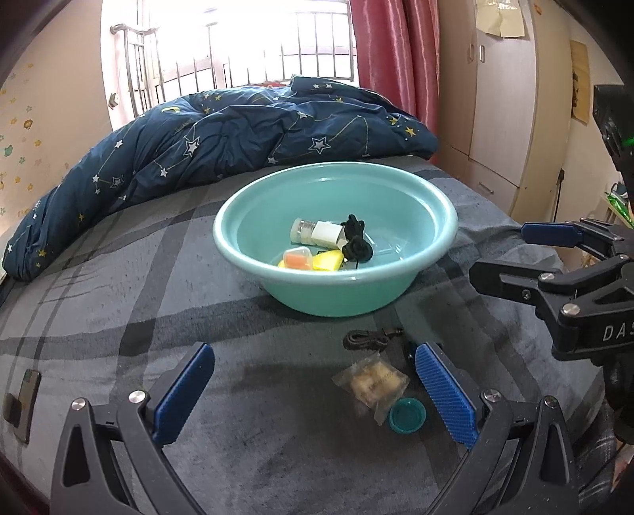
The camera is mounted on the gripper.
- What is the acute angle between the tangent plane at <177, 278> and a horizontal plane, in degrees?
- 0°
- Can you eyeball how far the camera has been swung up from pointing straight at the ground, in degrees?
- 50°
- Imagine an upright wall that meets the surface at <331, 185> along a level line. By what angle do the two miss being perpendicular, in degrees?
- 63°
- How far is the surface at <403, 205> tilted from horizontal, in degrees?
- 76°
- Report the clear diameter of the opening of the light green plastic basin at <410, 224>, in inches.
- 10.1 inches
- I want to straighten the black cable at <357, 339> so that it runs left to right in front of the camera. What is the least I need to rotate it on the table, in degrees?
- 8°
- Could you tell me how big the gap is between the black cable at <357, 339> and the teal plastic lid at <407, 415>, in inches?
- 2.1 inches
